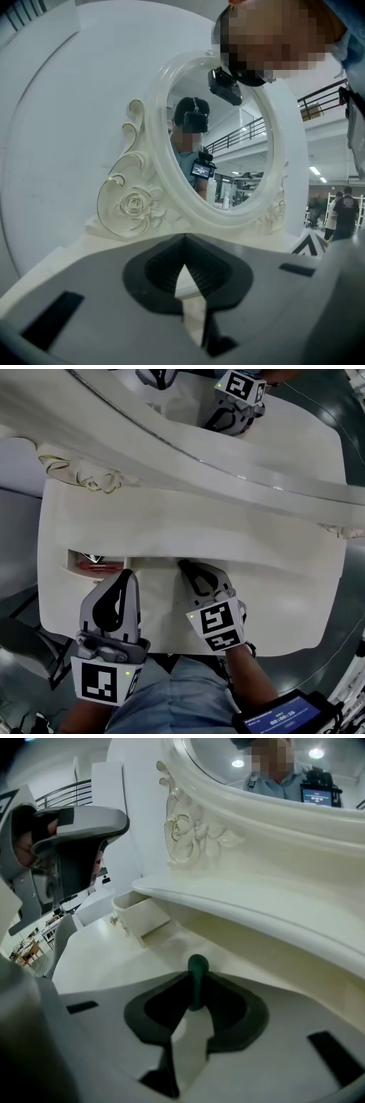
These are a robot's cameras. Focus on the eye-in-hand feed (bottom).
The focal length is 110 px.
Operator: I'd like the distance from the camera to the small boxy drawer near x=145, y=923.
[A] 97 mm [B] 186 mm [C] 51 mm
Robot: B
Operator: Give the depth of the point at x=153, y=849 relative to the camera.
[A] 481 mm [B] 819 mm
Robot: A
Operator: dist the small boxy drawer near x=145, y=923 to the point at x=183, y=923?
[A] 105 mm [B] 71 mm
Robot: B
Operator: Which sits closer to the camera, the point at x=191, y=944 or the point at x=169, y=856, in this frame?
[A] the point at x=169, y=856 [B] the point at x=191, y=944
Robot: B
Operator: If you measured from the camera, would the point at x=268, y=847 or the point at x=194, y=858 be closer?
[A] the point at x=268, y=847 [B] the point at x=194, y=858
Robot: A
